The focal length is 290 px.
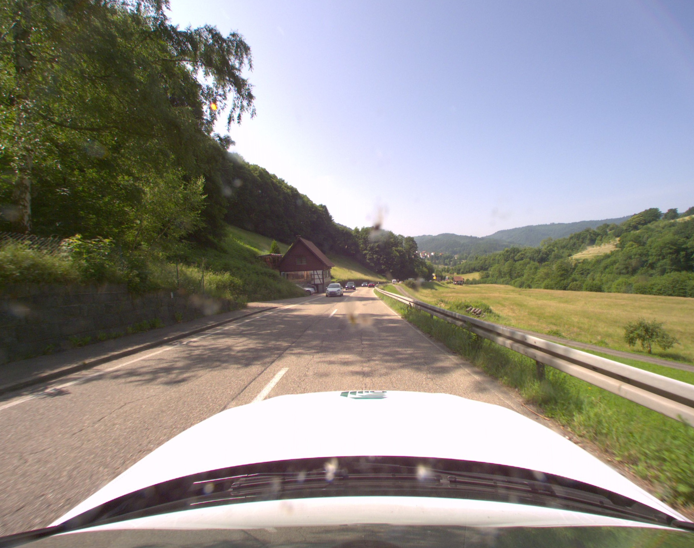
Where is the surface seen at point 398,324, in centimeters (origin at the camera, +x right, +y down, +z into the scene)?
(189, 185, 1028)

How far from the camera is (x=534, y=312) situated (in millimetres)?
70329

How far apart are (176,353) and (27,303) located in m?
3.05

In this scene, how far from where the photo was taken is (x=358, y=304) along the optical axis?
19.6 meters

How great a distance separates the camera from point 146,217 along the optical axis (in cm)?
1639

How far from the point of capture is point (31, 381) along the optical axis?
15.5ft

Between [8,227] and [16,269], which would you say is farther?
[8,227]

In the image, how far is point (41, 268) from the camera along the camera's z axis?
22.2 feet

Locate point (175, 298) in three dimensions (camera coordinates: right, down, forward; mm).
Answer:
(-6478, 924, 11105)

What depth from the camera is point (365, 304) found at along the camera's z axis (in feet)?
64.5

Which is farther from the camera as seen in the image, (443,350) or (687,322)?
(687,322)

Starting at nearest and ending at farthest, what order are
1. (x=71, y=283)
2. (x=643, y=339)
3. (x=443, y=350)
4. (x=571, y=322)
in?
1. (x=443, y=350)
2. (x=71, y=283)
3. (x=643, y=339)
4. (x=571, y=322)

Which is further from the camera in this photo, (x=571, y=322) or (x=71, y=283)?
(x=571, y=322)

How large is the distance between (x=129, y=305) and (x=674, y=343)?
2444 inches

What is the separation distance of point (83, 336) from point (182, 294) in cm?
434

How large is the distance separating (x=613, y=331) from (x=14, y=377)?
221 ft

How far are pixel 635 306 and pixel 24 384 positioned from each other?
105918 millimetres

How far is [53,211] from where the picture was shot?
40.7ft

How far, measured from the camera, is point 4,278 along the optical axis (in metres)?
5.91

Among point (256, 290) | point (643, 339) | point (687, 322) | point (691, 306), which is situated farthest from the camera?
point (691, 306)

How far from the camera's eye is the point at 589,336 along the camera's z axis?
1833 inches

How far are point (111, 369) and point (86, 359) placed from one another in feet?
2.92

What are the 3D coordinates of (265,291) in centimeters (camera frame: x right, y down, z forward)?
(-711, 155, 2531)
